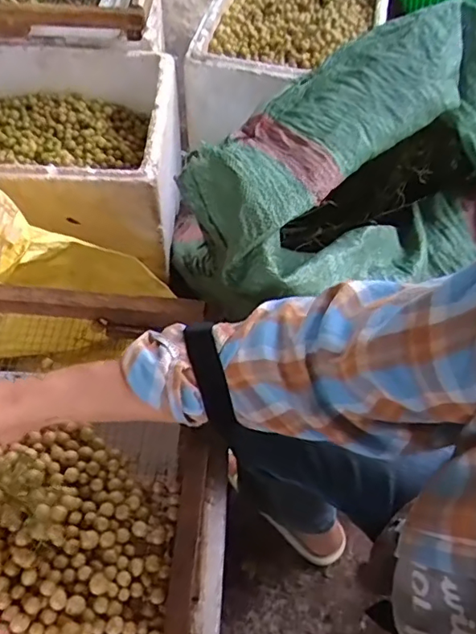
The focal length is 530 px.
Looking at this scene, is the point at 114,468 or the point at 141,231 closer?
the point at 114,468

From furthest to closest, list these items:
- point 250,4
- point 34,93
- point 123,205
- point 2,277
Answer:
point 250,4
point 34,93
point 123,205
point 2,277

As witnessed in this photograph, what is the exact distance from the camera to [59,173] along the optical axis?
813mm

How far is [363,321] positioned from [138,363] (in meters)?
0.159

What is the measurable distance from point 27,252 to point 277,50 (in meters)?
0.792

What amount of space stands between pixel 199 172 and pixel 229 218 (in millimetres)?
49

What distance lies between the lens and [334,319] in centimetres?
35.8

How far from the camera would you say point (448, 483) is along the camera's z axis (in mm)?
307

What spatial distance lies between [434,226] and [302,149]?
0.774 ft

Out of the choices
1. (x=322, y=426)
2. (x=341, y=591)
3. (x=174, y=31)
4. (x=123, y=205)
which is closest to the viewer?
(x=322, y=426)

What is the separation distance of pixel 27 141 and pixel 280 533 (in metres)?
0.814

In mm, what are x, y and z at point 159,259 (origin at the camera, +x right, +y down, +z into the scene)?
(-139, -102, 949)

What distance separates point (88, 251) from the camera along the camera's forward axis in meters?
0.831

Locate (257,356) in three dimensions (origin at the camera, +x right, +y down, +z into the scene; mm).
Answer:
(14, 28, 377)

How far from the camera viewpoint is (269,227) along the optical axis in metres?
0.417

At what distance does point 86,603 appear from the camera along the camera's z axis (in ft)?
1.451

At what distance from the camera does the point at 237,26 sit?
119.1 cm

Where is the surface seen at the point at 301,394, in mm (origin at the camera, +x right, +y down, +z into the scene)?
(44, 54, 368)

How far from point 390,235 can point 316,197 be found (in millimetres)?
159

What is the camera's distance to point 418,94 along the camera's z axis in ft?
1.596

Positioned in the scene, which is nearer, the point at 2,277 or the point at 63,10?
the point at 2,277

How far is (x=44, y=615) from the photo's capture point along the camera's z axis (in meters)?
0.431

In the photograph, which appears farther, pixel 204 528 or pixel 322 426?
pixel 204 528
